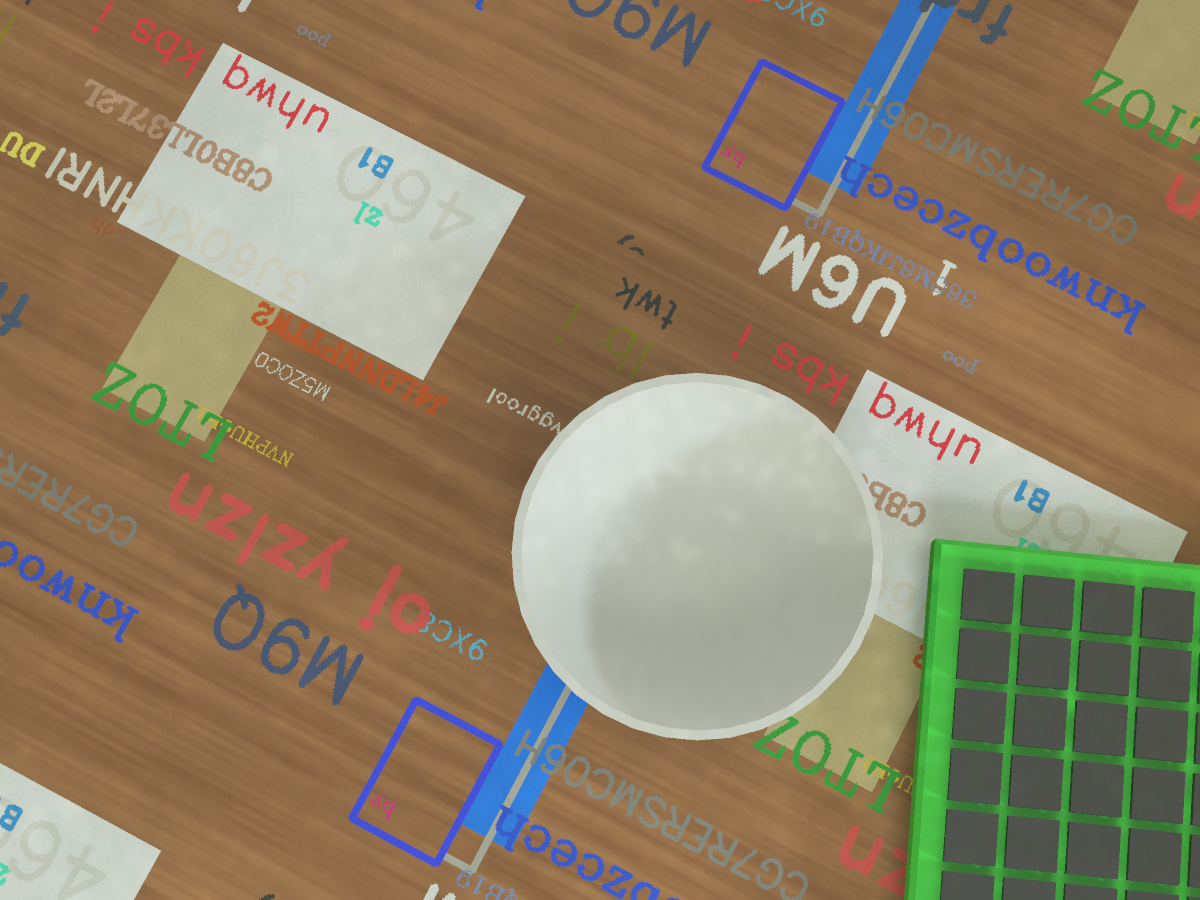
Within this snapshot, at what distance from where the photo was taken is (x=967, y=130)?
787mm

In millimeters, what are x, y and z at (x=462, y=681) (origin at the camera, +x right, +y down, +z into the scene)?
(-44, 74, 750)

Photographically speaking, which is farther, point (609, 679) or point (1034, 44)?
point (1034, 44)

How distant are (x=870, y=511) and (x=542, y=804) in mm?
140

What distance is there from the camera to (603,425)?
2.433 ft

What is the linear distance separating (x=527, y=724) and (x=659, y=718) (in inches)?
1.93

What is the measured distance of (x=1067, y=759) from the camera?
0.731 m

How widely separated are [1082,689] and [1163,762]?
3.4 cm

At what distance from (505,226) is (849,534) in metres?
0.156

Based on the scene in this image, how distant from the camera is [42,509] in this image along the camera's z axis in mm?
761

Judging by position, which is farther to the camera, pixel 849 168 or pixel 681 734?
pixel 849 168

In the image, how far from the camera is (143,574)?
756 millimetres

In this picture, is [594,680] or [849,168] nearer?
[594,680]

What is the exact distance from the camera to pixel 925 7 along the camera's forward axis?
79.6 cm

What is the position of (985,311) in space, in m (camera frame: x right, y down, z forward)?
(0.128, -0.046, 0.775)

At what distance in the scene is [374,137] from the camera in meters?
0.786

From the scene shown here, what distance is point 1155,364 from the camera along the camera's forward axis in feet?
2.531

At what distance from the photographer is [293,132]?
787mm

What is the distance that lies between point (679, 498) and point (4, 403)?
0.224 metres

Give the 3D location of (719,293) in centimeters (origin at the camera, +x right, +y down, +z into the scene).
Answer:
(4.0, -5.2, 77.6)

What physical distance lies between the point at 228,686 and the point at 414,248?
15.7cm
